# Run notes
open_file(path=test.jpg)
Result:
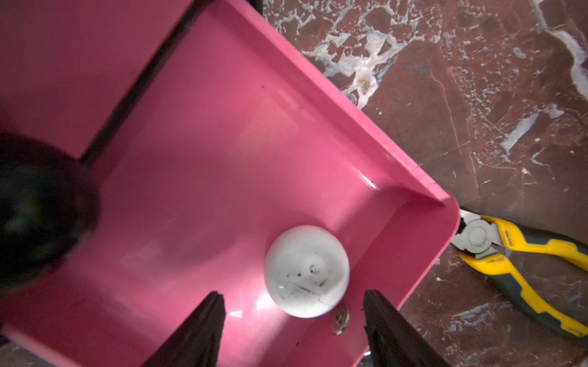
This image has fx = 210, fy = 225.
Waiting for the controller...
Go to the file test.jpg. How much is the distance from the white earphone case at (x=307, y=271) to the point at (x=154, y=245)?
About 9.2 centimeters

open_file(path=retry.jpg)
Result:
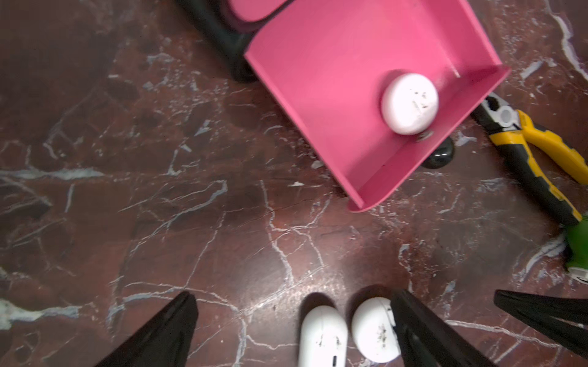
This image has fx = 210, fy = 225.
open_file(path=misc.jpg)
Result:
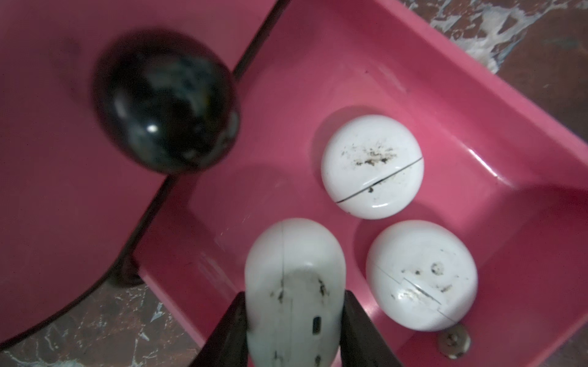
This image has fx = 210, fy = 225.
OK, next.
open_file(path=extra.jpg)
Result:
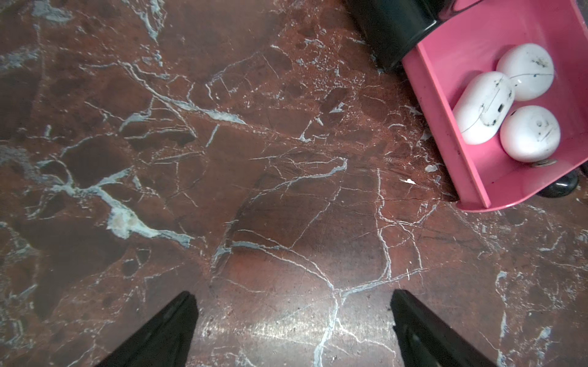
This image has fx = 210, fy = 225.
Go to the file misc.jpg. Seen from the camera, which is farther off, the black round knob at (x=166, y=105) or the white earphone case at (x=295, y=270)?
The white earphone case

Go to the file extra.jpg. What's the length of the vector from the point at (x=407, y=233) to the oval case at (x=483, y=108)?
About 11.8 centimeters

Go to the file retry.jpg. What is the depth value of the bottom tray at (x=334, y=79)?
About 18.4 centimeters

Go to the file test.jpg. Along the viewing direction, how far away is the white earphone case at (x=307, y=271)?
About 11.1 centimeters

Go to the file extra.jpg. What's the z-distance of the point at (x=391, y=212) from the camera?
About 19.1 centimeters

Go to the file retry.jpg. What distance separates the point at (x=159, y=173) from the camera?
About 17.5 centimeters

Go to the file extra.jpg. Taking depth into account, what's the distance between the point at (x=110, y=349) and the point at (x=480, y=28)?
About 42.3 centimeters

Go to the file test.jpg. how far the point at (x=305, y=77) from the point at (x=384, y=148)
About 5.0 centimeters

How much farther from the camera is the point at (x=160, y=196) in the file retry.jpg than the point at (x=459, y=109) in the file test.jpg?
3.2 centimeters

